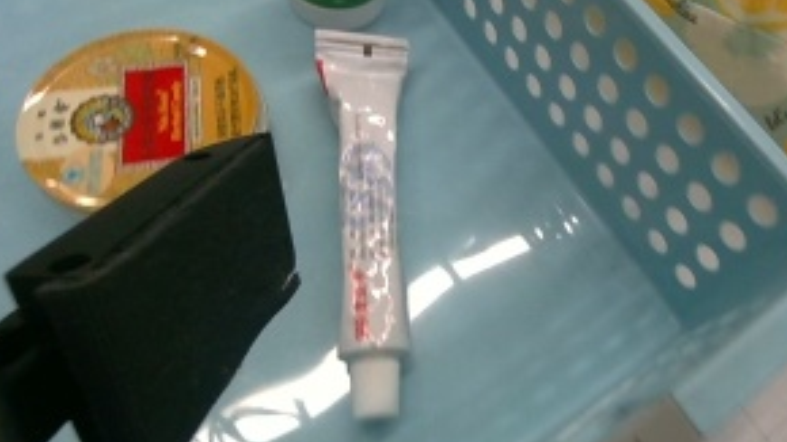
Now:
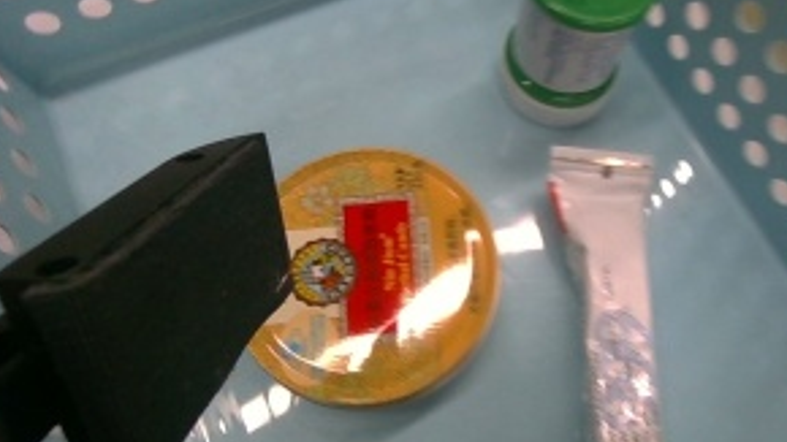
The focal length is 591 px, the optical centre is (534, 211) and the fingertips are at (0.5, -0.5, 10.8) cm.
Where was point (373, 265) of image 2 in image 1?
[149, 114]
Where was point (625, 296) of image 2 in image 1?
[374, 136]
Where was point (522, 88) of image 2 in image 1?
out of view
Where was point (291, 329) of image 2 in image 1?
[71, 161]
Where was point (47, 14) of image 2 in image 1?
out of view
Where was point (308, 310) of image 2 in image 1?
[87, 147]
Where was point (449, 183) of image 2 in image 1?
[221, 53]
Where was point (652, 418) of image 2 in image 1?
[387, 218]
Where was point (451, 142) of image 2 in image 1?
[244, 41]
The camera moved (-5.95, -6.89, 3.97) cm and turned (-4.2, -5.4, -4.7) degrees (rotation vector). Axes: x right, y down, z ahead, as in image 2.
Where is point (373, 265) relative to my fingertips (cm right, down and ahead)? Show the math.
Match in image 1: (149, 114)
Lens distortion: small
Without the rotation = (149, 114) rotated by (4.2, 5.4, 4.7) degrees = (229, 47)
Shift in y = 47 - 265 = -218 px
Pixels from centre = 47 - 211 = -164 px
Depth = (focal length * move down - pixels from centre * move ahead) / shift = (591 * (-6.89) - (-164) * 3.97) / (-218) = (-4071.99 - (-651.08)) / (-218) = -3420.91 / (-218) = 15.7 cm
Right of the camera = (x - centre x) * depth / focal length = (373 - 534) * 15.7 / 591 = -4.3 cm
Down from the camera = (y - centre y) * depth / focal length = (265 - 211) * 15.7 / 591 = 1.4 cm
Offset = (right, down, depth) - fingertips = (-4.3, 1.4, 15.7) - (0.5, -0.5, 10.8) = (-4.8, 1.9, 4.9) cm
Between the fingers? no
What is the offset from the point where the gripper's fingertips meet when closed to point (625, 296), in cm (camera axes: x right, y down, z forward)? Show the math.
Match in image 1: (374, 136)
Lens distortion: small
Without the rotation = (374, 136) rotated by (4.2, 5.4, 4.7) degrees = (439, 83)
Shift in y = 83 - 296 = -213 px
Pixels from centre = 83 - 211 = -128 px
Depth = (focal length * move down - pixels from centre * move ahead) / shift = (591 * (-6.89) - (-128) * 3.97) / (-213) = (-4071.99 - (-508.16)) / (-213) = -3563.83 / (-213) = 16.7 cm
Right of the camera = (x - centre x) * depth / focal length = (625 - 534) * 16.7 / 591 = 2.6 cm
Down from the camera = (y - centre y) * depth / focal length = (296 - 211) * 16.7 / 591 = 2.4 cm
Offset = (right, down, depth) - fingertips = (2.6, 2.4, 16.7) - (0.5, -0.5, 10.8) = (2.1, 2.9, 5.9) cm
Between the fingers? no
